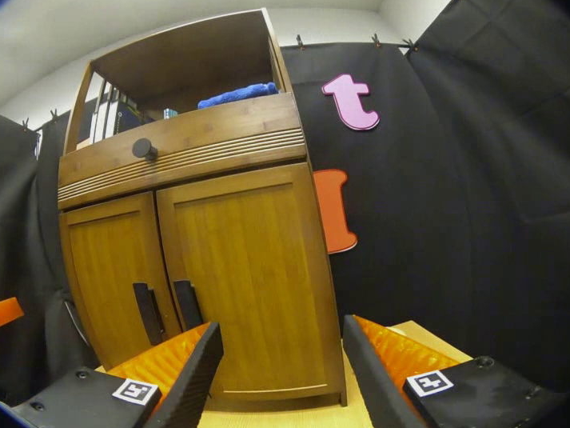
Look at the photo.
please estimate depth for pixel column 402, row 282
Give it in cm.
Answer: 81 cm
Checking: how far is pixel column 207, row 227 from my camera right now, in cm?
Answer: 38 cm
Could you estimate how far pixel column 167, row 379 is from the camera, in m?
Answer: 0.07 m
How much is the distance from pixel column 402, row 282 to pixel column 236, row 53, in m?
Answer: 1.07 m
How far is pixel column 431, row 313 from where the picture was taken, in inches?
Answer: 31 in
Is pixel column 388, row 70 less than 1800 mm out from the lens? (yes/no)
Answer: Yes
